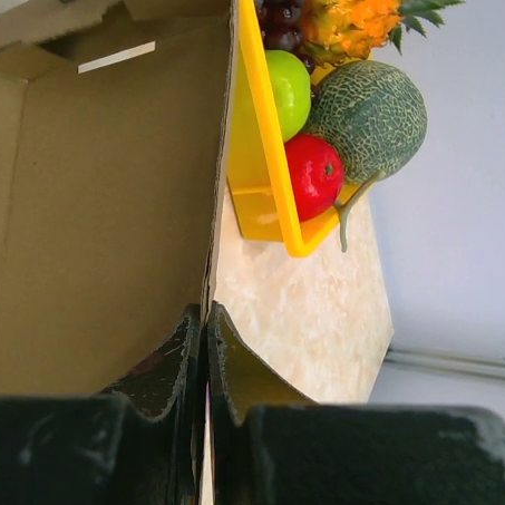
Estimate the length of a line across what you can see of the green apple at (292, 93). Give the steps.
True size ≈ 6.0 cm
Edges: (284, 51), (300, 130)
Size in pixels = √((300 - 284)² + (130 - 51)²) = 81 px
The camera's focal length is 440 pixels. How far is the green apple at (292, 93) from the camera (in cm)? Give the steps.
Distance from the camera = focal length · true size / size in pixels = 440 · 6.0 / 81 = 32.6 cm
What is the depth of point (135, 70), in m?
0.194
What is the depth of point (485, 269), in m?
0.631
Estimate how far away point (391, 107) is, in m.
0.386
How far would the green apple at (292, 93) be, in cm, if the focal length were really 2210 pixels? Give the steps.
Distance from the camera = focal length · true size / size in pixels = 2210 · 6.0 / 81 = 163.7 cm
